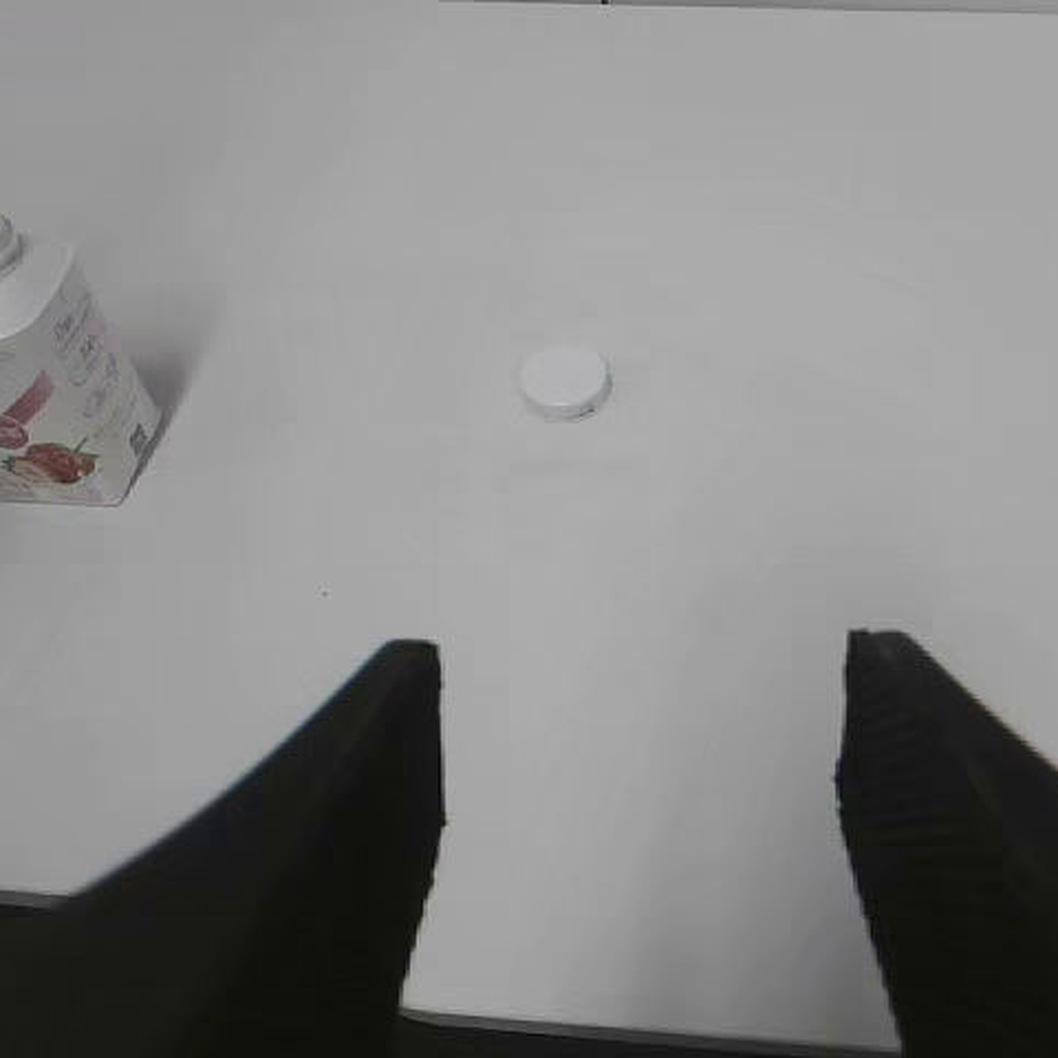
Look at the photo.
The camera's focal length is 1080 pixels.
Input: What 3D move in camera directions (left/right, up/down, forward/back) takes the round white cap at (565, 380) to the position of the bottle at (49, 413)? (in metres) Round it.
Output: Left by 0.18 meters / down by 0.02 meters / back by 0.09 meters
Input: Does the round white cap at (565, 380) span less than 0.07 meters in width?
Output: Yes
